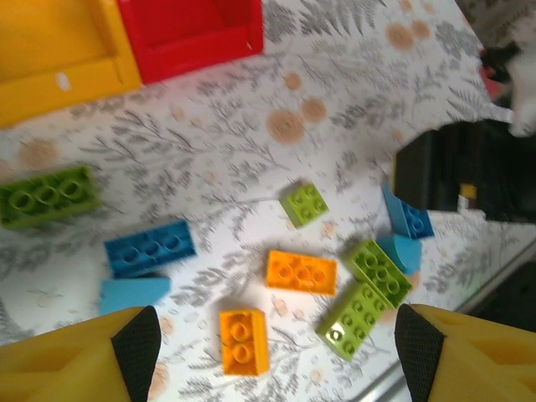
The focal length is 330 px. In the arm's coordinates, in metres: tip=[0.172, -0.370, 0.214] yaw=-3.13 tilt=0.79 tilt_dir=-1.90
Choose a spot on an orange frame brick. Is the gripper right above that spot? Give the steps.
Orange frame brick: pixel (291, 271)
Spot straight below the gripper: (201, 304)
Error right in the picture ≈ 0.072 m
Error up in the picture ≈ 0.026 m
Picture right, in the arm's axes = (cos(yaw), sin(yaw)) = (cos(-3.13), sin(-3.13)) = (-1.000, -0.012)
Picture up, in the arm's axes = (-sin(yaw), cos(yaw)) = (0.012, -1.000)
Move = error right × picture right + error up × picture up = 0.072 × (-1.000, -0.012) + 0.026 × (0.012, -1.000) = (-0.072, -0.027) m
New position = tip + move = (0.172, -0.370) + (-0.072, -0.027) = (0.100, -0.397) m
Distance to move = √((-0.072)² + (-0.027)²) = 0.077 m
Lined up (within 0.02 m)? 0.077 ≥ 0.02, so no
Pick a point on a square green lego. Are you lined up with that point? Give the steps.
Square green lego: pixel (304, 205)
Spot straight below the gripper: (201, 304)
Error right in the picture ≈ 0.087 m
Error up in the picture ≈ 0.086 m
Picture right, in the arm's axes = (cos(yaw), sin(yaw)) = (cos(-3.13), sin(-3.13)) = (-1.000, -0.012)
Picture up, in the arm's axes = (-sin(yaw), cos(yaw)) = (0.012, -1.000)
Move = error right × picture right + error up × picture up = 0.087 × (-1.000, -0.012) + 0.086 × (0.012, -1.000) = (-0.086, -0.087) m
New position = tip + move = (0.172, -0.370) + (-0.086, -0.087) = (0.086, -0.457) m
Distance to move = √((-0.086)² + (-0.087)²) = 0.122 m
Lined up (within 0.02 m)? 0.122 ≥ 0.02, so no
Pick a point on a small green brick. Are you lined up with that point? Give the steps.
Small green brick: pixel (367, 261)
Spot straight below the gripper: (201, 304)
Error right in the picture ≈ 0.154 m
Error up in the picture ≈ 0.036 m
Picture right, in the arm's axes = (cos(yaw), sin(yaw)) = (cos(-3.13), sin(-3.13)) = (-1.000, -0.012)
Picture up, in the arm's axes = (-sin(yaw), cos(yaw)) = (0.012, -1.000)
Move = error right × picture right + error up × picture up = 0.154 × (-1.000, -0.012) + 0.036 × (0.012, -1.000) = (-0.154, -0.038) m
New position = tip + move = (0.172, -0.370) + (-0.154, -0.038) = (0.018, -0.408) m
Distance to move = √((-0.154)² + (-0.038)²) = 0.159 m
Lined up (within 0.02 m)? 0.159 ≥ 0.02, so no
